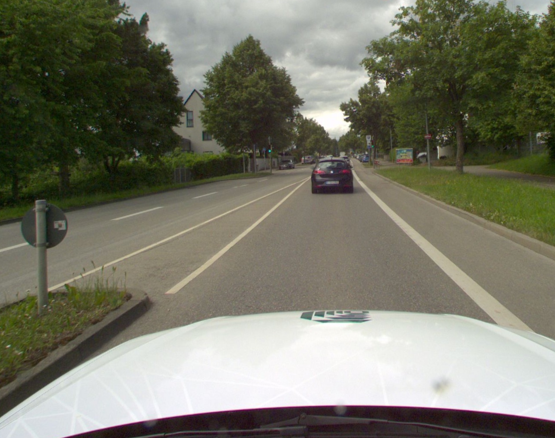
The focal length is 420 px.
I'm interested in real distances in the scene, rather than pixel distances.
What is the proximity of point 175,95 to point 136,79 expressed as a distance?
7232 millimetres

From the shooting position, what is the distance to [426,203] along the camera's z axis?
1240 cm

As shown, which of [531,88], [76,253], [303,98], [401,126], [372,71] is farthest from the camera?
[401,126]

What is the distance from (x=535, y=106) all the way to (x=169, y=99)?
23547mm

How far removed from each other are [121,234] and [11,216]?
694 cm

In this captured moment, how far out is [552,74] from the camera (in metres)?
16.4

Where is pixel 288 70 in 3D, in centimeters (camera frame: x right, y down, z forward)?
(113, -1423, 3940)

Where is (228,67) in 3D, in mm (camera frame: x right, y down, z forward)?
(-4299, -13269, 36293)

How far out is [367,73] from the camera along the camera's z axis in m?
22.3

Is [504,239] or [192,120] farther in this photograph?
[192,120]

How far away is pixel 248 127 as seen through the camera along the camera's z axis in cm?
3614

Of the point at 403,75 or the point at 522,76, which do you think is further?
the point at 403,75

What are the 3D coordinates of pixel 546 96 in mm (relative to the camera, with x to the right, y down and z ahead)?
(11869, -5246, 16608)

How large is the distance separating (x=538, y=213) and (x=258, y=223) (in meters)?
5.88

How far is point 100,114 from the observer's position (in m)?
23.8

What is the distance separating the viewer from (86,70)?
19804 millimetres

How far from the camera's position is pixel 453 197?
12.1 m

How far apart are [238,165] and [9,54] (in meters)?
35.7

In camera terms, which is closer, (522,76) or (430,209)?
(430,209)

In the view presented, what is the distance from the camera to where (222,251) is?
7.02 meters

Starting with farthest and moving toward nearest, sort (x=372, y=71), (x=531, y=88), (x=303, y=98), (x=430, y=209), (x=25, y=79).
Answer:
(x=303, y=98) → (x=372, y=71) → (x=531, y=88) → (x=25, y=79) → (x=430, y=209)

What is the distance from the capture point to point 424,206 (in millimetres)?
11734

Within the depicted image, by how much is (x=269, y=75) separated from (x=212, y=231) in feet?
101
